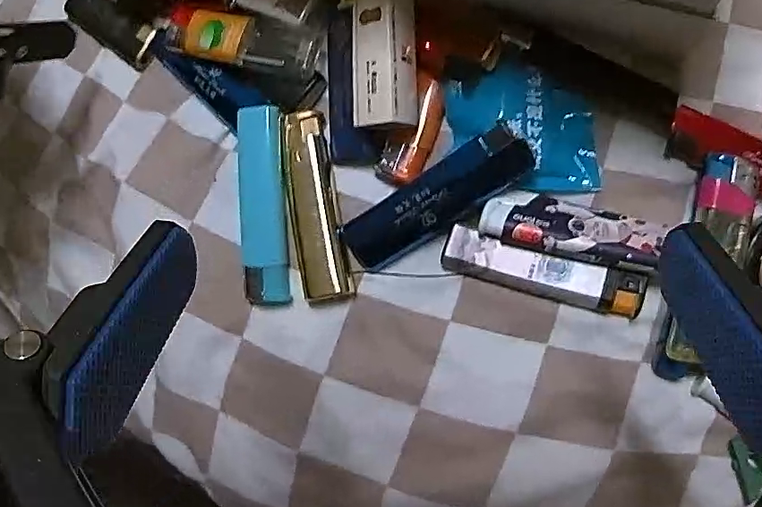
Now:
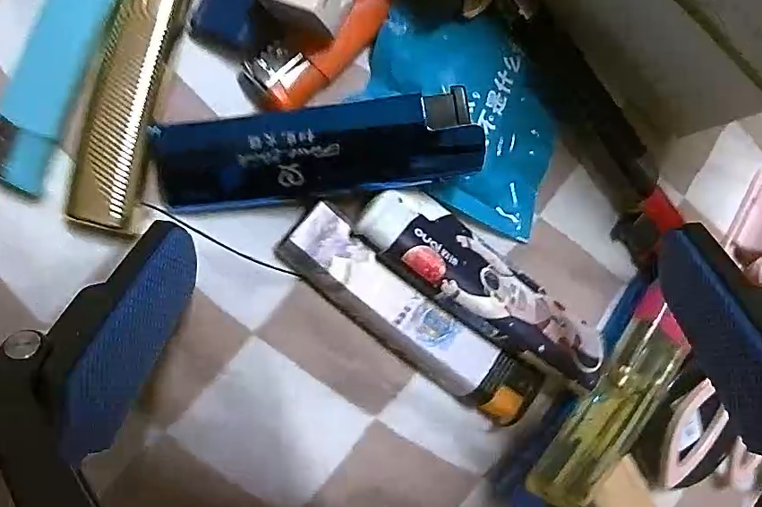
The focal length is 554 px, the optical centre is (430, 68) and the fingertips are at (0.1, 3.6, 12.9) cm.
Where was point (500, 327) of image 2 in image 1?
[595, 253]
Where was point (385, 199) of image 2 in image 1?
[489, 206]
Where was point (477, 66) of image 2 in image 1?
[514, 94]
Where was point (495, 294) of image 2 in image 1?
[582, 233]
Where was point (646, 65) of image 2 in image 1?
[629, 31]
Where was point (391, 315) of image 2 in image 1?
[525, 273]
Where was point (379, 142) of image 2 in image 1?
[467, 176]
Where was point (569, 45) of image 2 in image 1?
[569, 45]
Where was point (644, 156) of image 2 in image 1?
[662, 91]
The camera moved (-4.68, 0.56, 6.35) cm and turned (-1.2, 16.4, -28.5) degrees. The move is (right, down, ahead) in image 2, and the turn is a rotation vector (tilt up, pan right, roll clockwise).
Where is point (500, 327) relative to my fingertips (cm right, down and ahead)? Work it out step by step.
Match in image 1: (595, 253)
Lens distortion: large, but it mostly cancels out here
Corrected for the turn = (595, 253) rotated by (1.2, -16.4, 28.5) degrees = (336, 254)
Shift in x = 336 − 500 = -164 px
Pixels from centre = 336 − 430 = -94 px
Depth = (focal length × move right − pixels from centre × move ahead) / shift = (554 × (-4.68) − (-94) × 6.35) / (-164) = (-2592.72 − (-596.9)) / (-164) = -1995.82 / (-164) = 12.2 cm
Right of the camera ≈ 1.7 cm
Down from the camera ≈ 6.3 cm
From the fingertips = (right, down, depth) − fingertips = (1.7, 6.3, 12.2) − (0.1, 3.6, 12.9) = (1.6, 2.7, -0.7) cm
Between the fingers? no
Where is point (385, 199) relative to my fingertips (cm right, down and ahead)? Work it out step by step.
Match in image 1: (489, 206)
Lens distortion: small
Corrected for the turn = (489, 206) rotated by (1.2, -16.4, 28.5) degrees = (263, 170)
Shift in x = 263 − 385 = -122 px
Pixels from centre = 263 − 430 = -167 px
Depth = (focal length × move right − pixels from centre × move ahead) / shift = (554 × (-4.68) − (-167) × 6.35) / (-122) = (-2592.72 − (-1060.45)) / (-122) = -1532.27 / (-122) = 12.6 cm
Right of the camera = (x − centre x) × depth / focal length = (385 − 430) × 12.6 / 554 = -1.0 cm
Down from the camera = (y − centre y) × depth / focal length = (199 − 68) × 12.6 / 554 = 3.0 cm
From the fingertips = (right, down, depth) − fingertips = (-1.0, 3.0, 12.6) − (0.1, 3.6, 12.9) = (-1.1, -0.6, -0.3) cm
Between the fingers? yes
